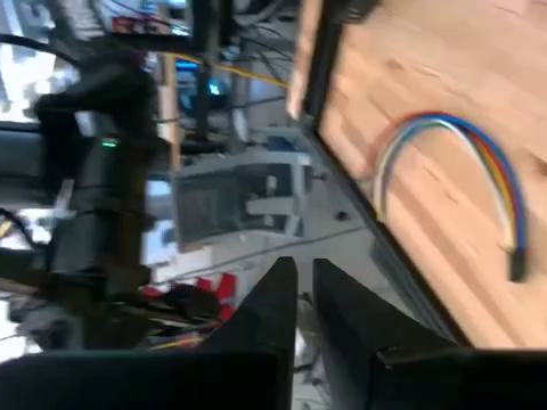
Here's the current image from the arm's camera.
Q: Estimate depth: the spot at (414,137).
[a] 50.5 cm
[b] 26.9 cm
A: [a] 50.5 cm
Q: Find how much deeper the spot at (325,231) is than the spot at (497,57) in this image.
[a] 219.6 cm
[b] 433.9 cm
A: [a] 219.6 cm
Q: Give me the range from the camera to the spot at (141,314).
[a] 25.8 cm
[b] 50.8 cm
A: [a] 25.8 cm
Q: Which of the spot at (272,308) or the spot at (403,85) is the shorter distance from the camera?
[a] the spot at (272,308)
[b] the spot at (403,85)
A: [a] the spot at (272,308)
Q: the depth at the spot at (350,259)?
[a] 75.3 cm
[b] 131.5 cm
[c] 401.3 cm
[d] 229.7 cm
A: [d] 229.7 cm
Q: How much distance lies between the spot at (414,137) and the spot at (141,314), point to point?
[a] 41.4 cm
[b] 16.5 cm
[c] 26.1 cm
[d] 10.4 cm
A: [a] 41.4 cm
